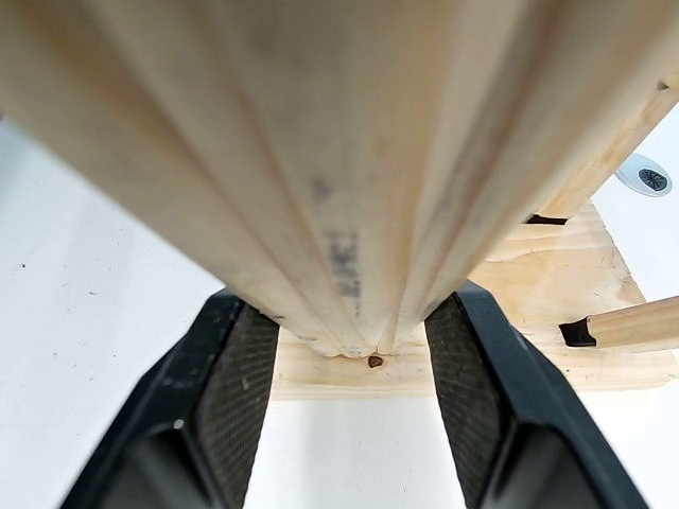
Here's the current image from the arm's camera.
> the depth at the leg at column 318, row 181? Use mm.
47mm
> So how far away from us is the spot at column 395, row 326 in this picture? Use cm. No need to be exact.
9cm
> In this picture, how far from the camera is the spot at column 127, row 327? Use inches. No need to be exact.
7in
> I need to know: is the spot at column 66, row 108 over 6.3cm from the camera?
no
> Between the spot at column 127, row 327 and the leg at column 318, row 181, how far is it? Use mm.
192mm
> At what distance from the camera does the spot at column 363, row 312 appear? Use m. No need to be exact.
0.07m
